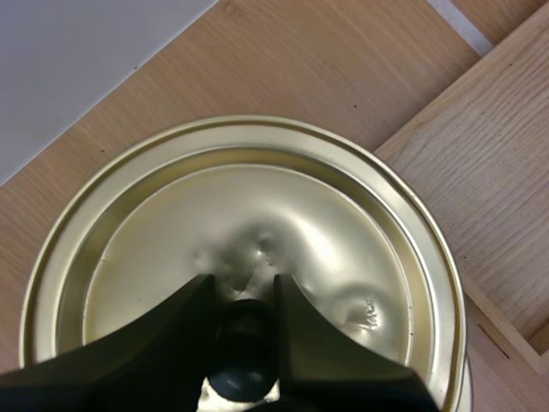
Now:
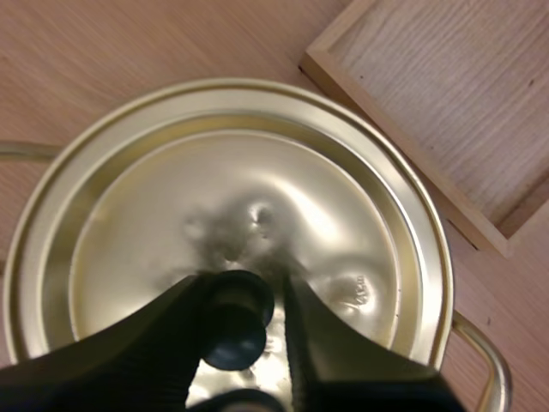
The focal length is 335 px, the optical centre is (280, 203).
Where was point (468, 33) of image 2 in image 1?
[500, 158]
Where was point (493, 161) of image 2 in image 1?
[524, 275]
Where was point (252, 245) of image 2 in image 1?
moved
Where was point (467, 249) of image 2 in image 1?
[497, 355]
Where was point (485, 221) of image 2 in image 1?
[517, 334]
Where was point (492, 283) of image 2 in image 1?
[525, 395]
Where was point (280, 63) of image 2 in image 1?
hidden
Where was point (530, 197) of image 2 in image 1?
out of view
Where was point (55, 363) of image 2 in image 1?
on the gripper
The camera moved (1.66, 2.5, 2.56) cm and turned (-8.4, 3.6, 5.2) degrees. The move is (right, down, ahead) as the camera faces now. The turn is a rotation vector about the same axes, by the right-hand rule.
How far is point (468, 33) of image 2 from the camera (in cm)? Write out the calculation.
Match in image 1: (500, 158)
Lens distortion: small
Without the rotation = (500, 158) rotated by (8.4, -3.6, -5.2) degrees = (471, 90)
Shift in y = 90 − 33 = 57 px
Pixels from centre = 90 − 203 = -113 px
Depth = (focal length × move down − pixels from centre × move ahead) ÷ shift = (335 × 2.5 − (-113) × 2.56) ÷ 57 = (837.5 − (-289.28)) ÷ 57 = 1126.78 ÷ 57 = 19.8 cm
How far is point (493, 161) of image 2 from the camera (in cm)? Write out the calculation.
Match in image 1: (524, 275)
Lens distortion: small
Without the rotation = (524, 275) rotated by (8.4, -3.6, -5.2) degrees = (493, 203)
Shift in y = 203 − 161 = 42 px
Pixels from centre = 203 − 203 = 0 px
Depth = (focal length × move down − pixels from centre × move ahead) ÷ shift = (335 × 2.5 − 0 × 2.56) ÷ 42 = (837.5 − 0) ÷ 42 = 837.5 ÷ 42 = 19.9 cm
